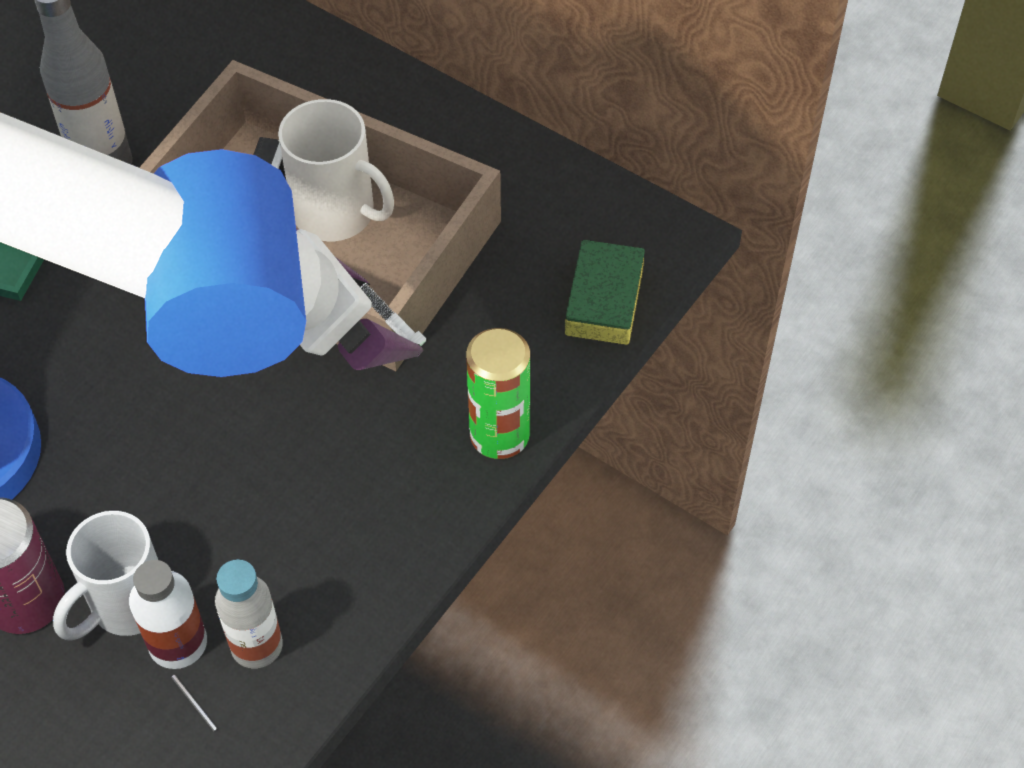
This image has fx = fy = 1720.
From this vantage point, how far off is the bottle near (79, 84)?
1.59m.
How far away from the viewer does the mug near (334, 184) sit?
1.59m.
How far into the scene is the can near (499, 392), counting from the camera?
1.43m.
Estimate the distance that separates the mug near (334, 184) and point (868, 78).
1.47m.
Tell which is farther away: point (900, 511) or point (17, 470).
Point (900, 511).
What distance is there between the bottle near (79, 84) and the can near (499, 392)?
0.50m.
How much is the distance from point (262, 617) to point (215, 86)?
0.58m.
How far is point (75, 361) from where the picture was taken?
1.59m.
